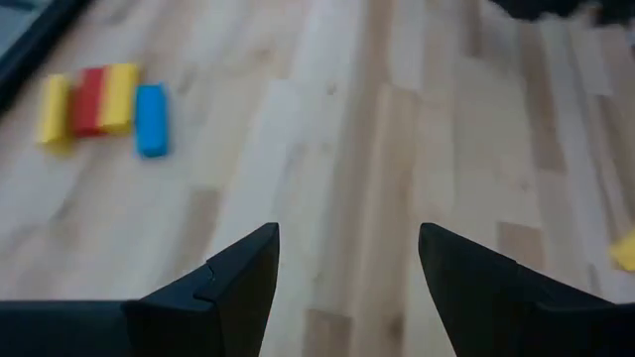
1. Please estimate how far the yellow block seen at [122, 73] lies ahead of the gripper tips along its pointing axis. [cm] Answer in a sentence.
The approach-axis offset between the TCP and the yellow block seen at [122, 73] is 24cm.
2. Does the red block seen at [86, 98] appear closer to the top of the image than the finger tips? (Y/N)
Y.
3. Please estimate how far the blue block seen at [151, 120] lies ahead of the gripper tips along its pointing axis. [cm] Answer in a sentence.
The approach-axis offset between the TCP and the blue block seen at [151, 120] is 20cm.
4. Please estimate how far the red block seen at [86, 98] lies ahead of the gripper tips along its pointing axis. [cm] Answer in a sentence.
The approach-axis offset between the TCP and the red block seen at [86, 98] is 21cm.
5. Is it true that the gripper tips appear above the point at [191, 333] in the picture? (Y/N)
Y.
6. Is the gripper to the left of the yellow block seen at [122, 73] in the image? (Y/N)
N
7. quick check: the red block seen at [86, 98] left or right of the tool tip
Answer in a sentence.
The side of the gripper that the red block seen at [86, 98] is on is the left.
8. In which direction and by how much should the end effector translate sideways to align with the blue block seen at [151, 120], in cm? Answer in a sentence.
The TCP must translate sideways to align with the blue block seen at [151, 120], by 17cm to the left.
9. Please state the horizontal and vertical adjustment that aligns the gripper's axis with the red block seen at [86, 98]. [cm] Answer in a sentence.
The sideways and vertical offset from the gripper's axis to the red block seen at [86, 98] is 23cm to the left and 3cm up.
